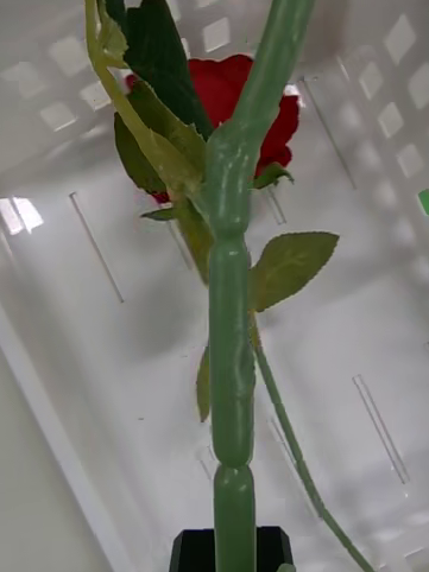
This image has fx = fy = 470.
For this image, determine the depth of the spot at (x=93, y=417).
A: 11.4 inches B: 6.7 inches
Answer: A
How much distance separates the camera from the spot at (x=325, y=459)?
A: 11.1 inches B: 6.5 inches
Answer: A
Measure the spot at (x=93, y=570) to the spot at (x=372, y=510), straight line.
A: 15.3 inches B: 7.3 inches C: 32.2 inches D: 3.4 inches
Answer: B
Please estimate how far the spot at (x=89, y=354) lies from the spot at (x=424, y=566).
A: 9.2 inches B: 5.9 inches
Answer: A
